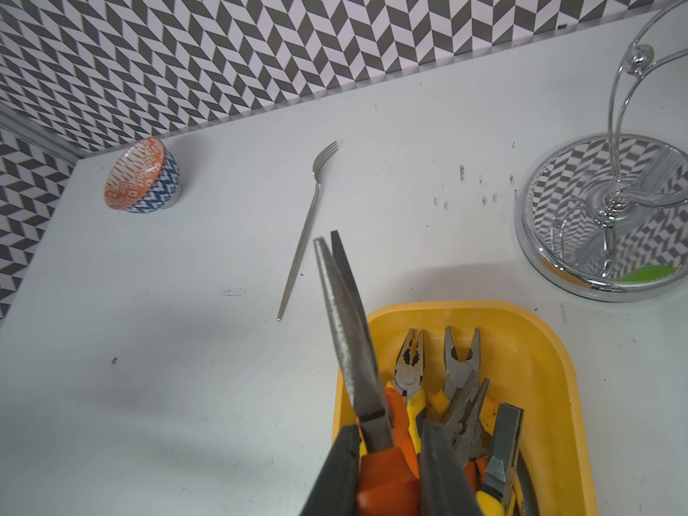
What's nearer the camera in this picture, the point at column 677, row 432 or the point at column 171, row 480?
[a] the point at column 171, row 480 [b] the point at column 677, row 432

[b] the point at column 677, row 432

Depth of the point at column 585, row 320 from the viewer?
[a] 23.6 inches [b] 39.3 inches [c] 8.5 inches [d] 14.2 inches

[c] 8.5 inches

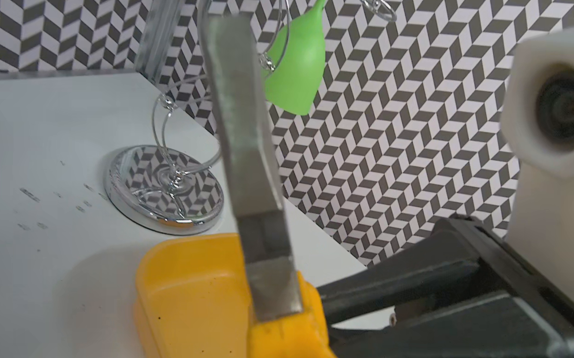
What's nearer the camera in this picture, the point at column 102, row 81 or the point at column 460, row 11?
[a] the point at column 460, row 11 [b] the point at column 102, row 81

[a] the point at column 460, row 11

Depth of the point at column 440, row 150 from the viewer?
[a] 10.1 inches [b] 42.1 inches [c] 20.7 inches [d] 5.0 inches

[c] 20.7 inches

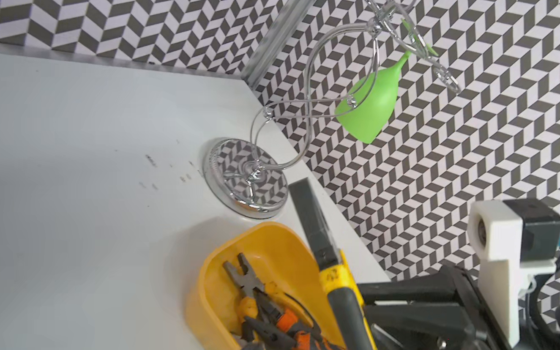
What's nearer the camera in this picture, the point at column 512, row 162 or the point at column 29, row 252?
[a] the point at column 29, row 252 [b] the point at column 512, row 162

[a] the point at column 29, row 252

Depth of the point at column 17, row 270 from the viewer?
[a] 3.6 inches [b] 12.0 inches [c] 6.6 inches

[b] 12.0 inches

